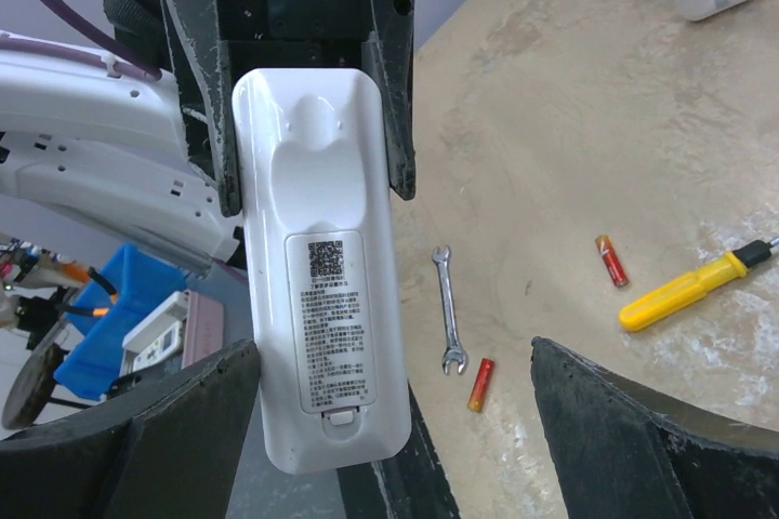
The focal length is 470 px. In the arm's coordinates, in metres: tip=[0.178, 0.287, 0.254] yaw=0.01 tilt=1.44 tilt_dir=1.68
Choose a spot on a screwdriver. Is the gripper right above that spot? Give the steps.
Screwdriver: at (690, 287)
Spot straight below the gripper: (410, 356)
Gap right in the picture ~ 0.073 m
Gap up in the picture ~ 0.098 m
Picture right, in the arm's axes = (cos(yaw), sin(yaw)) = (cos(0.01), sin(0.01)) = (1.000, 0.010)
Picture up, in the arm's axes = (-sin(yaw), cos(yaw)) = (-0.010, 1.000)
Move = gap right * picture right + gap up * picture up = 0.073 * (1.000, 0.010) + 0.098 * (-0.010, 1.000) = (0.072, 0.099) m
Target = tip + move = (0.178, 0.287) + (0.072, 0.099) = (0.250, 0.386) m
Distance to move = sqrt(0.072**2 + 0.099**2) = 0.122 m
Lined up (within 0.02 m)? 0.122 >= 0.02, so no
